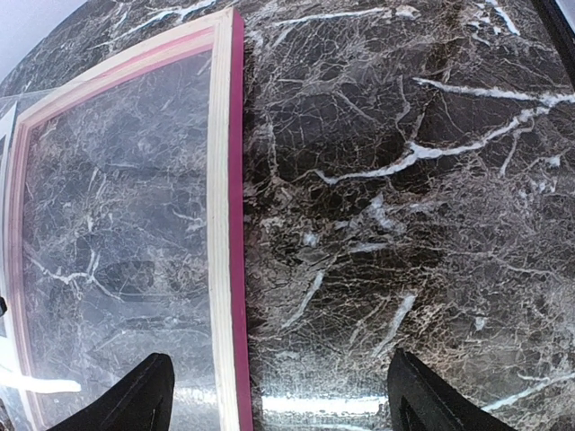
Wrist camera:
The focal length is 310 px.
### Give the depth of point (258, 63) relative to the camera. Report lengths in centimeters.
19.6

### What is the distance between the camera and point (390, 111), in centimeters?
16.6

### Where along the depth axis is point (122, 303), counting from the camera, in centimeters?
22.0

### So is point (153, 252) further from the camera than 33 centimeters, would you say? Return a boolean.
False

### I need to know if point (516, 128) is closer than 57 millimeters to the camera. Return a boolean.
False

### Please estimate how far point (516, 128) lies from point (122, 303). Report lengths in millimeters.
303

